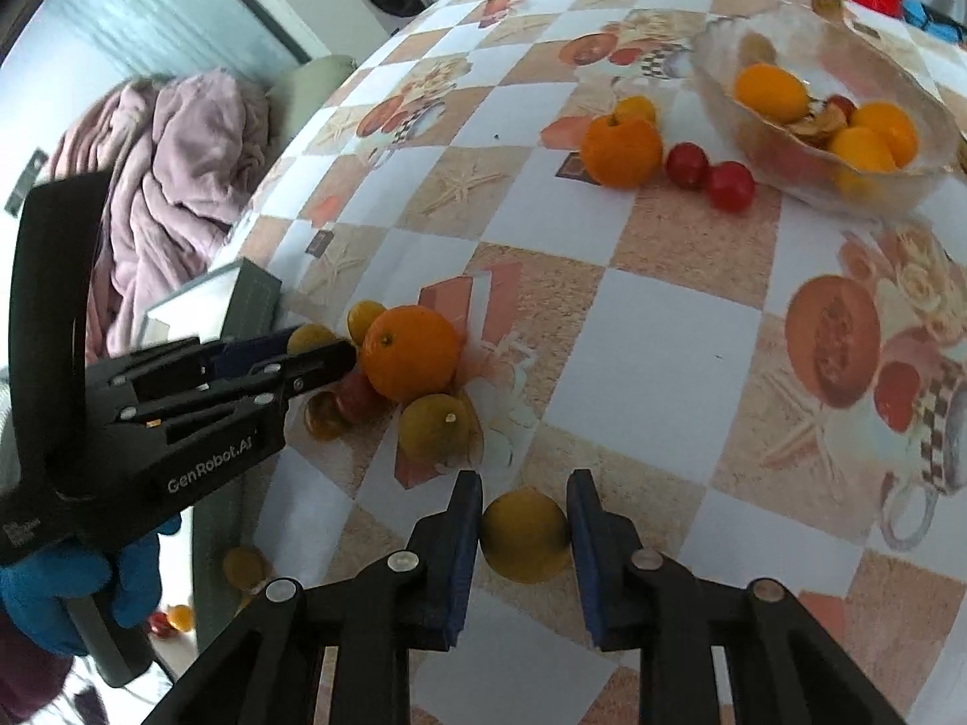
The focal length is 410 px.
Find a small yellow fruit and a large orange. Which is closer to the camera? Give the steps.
Small yellow fruit: pixel (364, 312), depth ≈ 17.1 cm
Large orange: pixel (412, 345), depth ≈ 14.4 cm
Comparison: 14.4 < 17.1
Closer: large orange
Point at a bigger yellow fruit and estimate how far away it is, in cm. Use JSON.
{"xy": [523, 525], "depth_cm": 10.4}
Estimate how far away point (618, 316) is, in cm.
14.8
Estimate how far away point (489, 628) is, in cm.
12.9
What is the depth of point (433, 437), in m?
0.140
